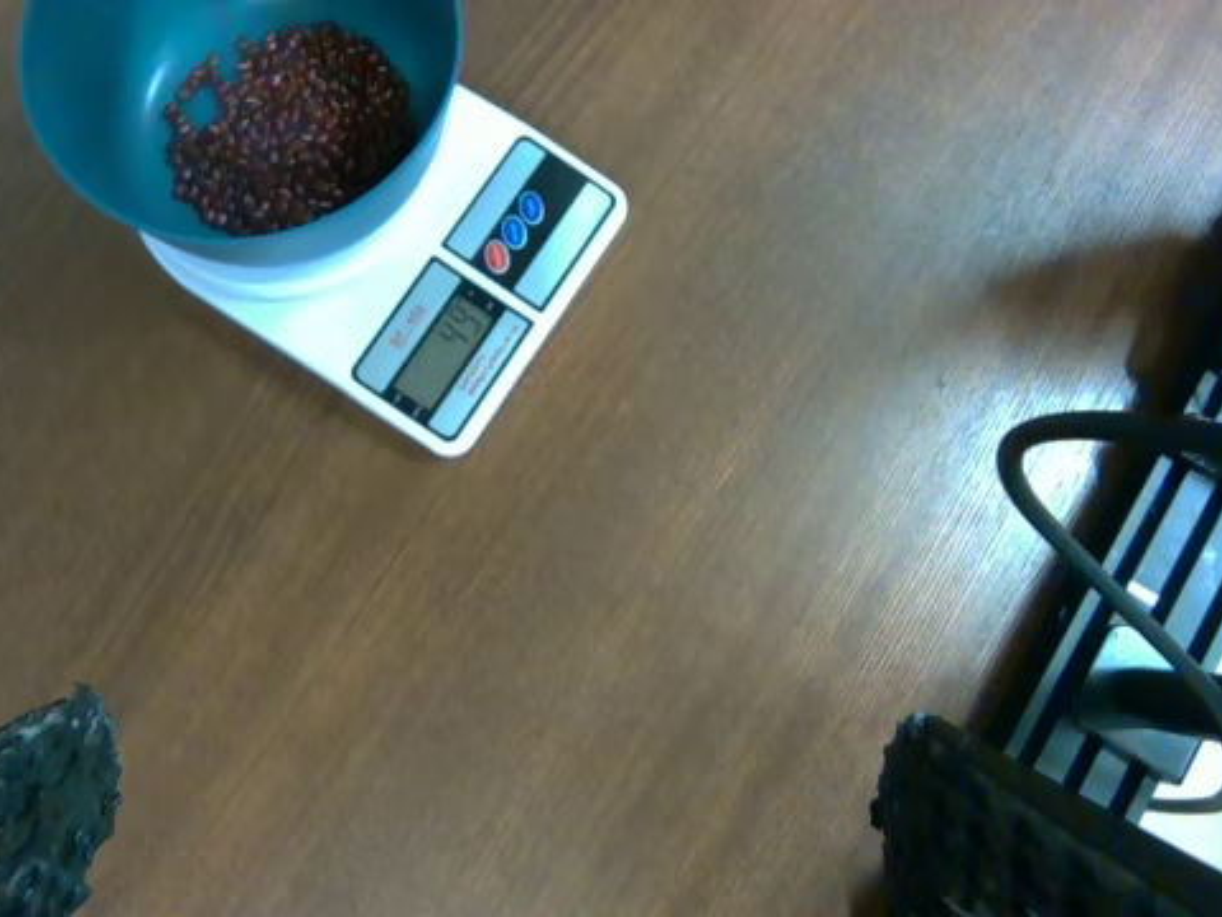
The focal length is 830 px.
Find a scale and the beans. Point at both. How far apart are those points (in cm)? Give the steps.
Scale: pixel (462, 319), depth ≈ 37.8 cm
Beans: pixel (283, 120), depth ≈ 36.8 cm
Gap across the image ≈ 11.8 cm
Depth gap = 37.8 - 36.8 = 1.0 cm
Distance = √(gap across the image² + depth gap²) = √(11.8² + 1.0²) = 11.8 cm
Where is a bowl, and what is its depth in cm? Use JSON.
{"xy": [92, 105], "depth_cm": 34.0}
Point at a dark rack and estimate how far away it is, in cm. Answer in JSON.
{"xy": [1187, 536], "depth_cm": 36.1}
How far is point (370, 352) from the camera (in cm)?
37.4
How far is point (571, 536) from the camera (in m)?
0.379
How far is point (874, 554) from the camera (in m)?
0.377
